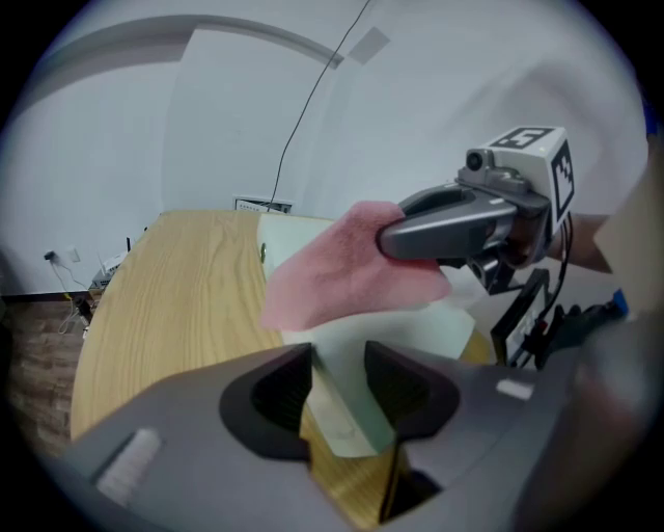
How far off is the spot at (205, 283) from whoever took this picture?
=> around 17.6 centimetres
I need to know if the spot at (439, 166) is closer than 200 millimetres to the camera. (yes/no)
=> no
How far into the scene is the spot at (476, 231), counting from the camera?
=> around 8.1 centimetres
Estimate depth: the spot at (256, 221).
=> around 37.2 centimetres
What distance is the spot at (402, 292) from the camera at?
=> around 13.2 centimetres
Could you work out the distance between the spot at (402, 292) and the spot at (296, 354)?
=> around 10.0 centimetres
